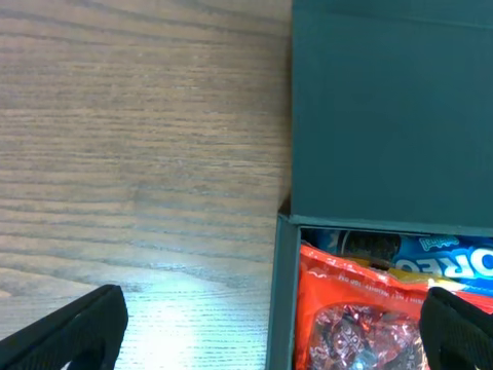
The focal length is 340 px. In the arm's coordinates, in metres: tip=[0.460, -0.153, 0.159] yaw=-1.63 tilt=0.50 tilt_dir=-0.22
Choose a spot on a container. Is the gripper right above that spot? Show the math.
Container: at (412, 122)
Going straight down, the gripper lands at: (250, 236)
Offset right in the picture ≈ 0.103 m
Offset up in the picture ≈ 0.081 m
Picture right, in the arm's axes = (cos(yaw), sin(yaw)) = (cos(-1.63), sin(-1.63)) = (-0.059, -0.998)
Picture up, in the arm's axes = (-sin(yaw), cos(yaw)) = (0.998, -0.059)
Move = offset right · picture right + offset up · picture up = 0.103 · (-0.059, -0.998) + 0.081 · (0.998, -0.059) = (0.075, -0.108) m
Target = tip + move = (0.460, -0.153) + (0.075, -0.108) = (0.535, -0.261) m
Distance to move = √(0.075² + (-0.108)²) = 0.131 m
Lined up (within 0.02 m)? 0.131 ≥ 0.02, so no
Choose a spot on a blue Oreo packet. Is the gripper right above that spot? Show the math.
Blue Oreo packet: at (453, 261)
Going straight down, the gripper lands at: (250, 236)
Offset right in the picture ≈ 0.139 m
Offset up in the picture ≈ -0.012 m
Picture right, in the arm's axes = (cos(yaw), sin(yaw)) = (cos(-1.63), sin(-1.63)) = (-0.059, -0.998)
Picture up, in the arm's axes = (-sin(yaw), cos(yaw)) = (0.998, -0.059)
Move = offset right · picture right + offset up · picture up = 0.139 · (-0.059, -0.998) + (-0.012) · (0.998, -0.059) = (-0.020, -0.138) m
Target = tip + move = (0.460, -0.153) + (-0.020, -0.138) = (0.440, -0.291) m
Distance to move = √((-0.020)² + (-0.138)²) = 0.139 m
Lined up (within 0.02 m)? 0.139 ≥ 0.02, so no
